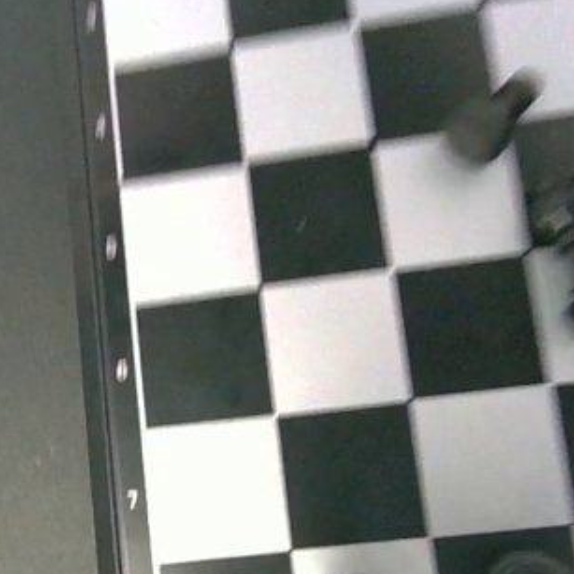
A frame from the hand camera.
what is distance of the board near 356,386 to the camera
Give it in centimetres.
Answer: 17
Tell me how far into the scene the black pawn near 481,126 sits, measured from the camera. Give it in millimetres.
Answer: 167
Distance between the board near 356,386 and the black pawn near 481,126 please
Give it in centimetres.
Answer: 7
